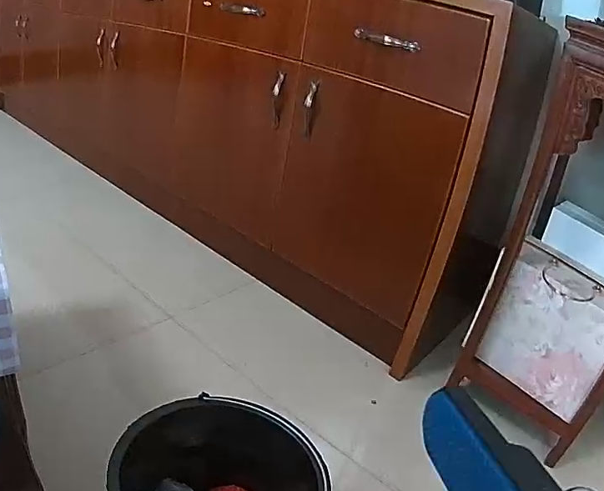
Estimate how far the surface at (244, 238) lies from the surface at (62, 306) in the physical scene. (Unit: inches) Estimated: 18.8 in.
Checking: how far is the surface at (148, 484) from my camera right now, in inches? It's roughly 22.8 in from the lens.
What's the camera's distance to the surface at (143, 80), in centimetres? Roughly 136.9 cm from the viewpoint.
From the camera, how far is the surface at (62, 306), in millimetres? It's roughly 1048 mm from the lens.
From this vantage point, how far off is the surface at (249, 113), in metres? Depth: 1.151 m.
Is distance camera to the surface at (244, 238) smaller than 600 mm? no
